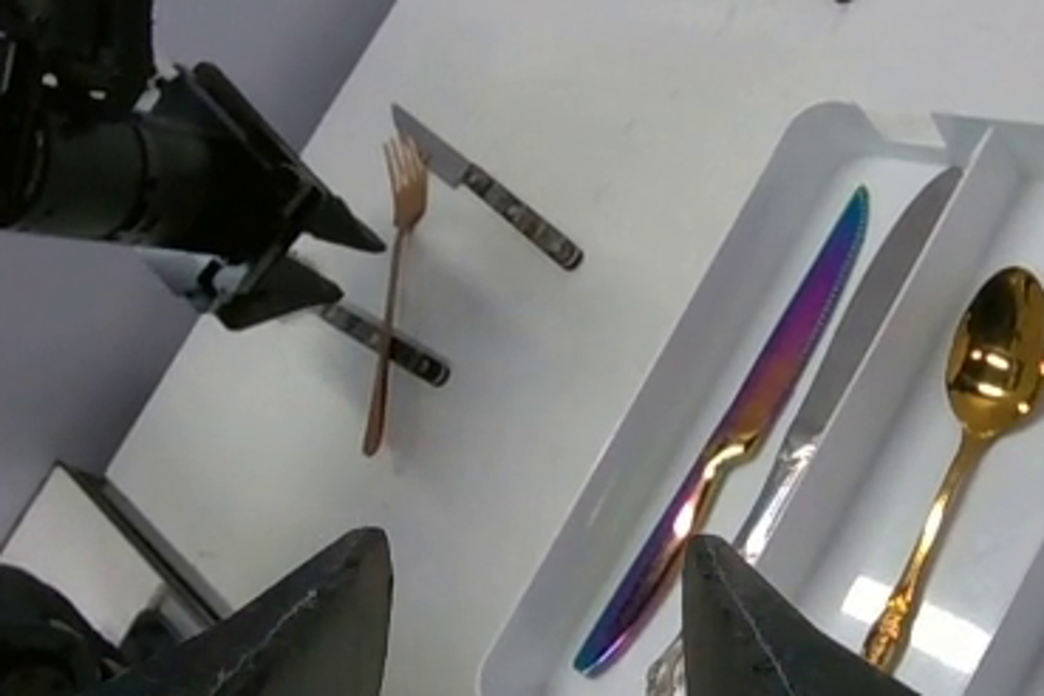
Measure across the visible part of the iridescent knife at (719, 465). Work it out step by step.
Physical size ≈ 20.2 cm
Edge pixels: (595, 674), (867, 220)
Size in pixels = √((867 − 595)² + (674 − 220)²) = 529 px
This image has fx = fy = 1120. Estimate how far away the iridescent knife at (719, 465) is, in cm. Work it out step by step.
Distance = focal length × physical size / size in pixels = 1120 × 20.2 / 529 = 42.8 cm
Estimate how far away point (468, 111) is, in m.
0.641
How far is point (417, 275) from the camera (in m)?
0.602
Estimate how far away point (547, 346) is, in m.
0.515
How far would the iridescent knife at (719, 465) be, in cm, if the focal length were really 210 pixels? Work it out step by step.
Distance = focal length × physical size / size in pixels = 210 × 20.2 / 529 = 8.0 cm
